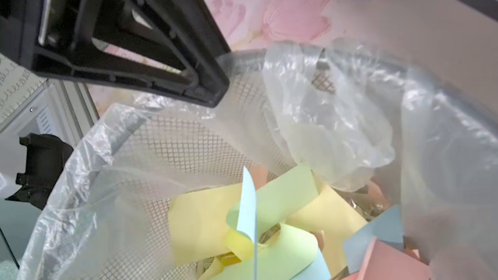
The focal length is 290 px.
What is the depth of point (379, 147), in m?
0.120
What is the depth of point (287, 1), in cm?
46.2
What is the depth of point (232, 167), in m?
0.219
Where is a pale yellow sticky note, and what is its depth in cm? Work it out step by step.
Location: (198, 229)
Edges: (201, 190), (213, 256)
Span in the image = sqrt((213 - 201)**2 + (256 - 190)**2) = 67 px
Actual span ~ 4.9 cm
Depth = focal length * actual span / span in the image = 290 * 4.9 / 67 = 21.2 cm
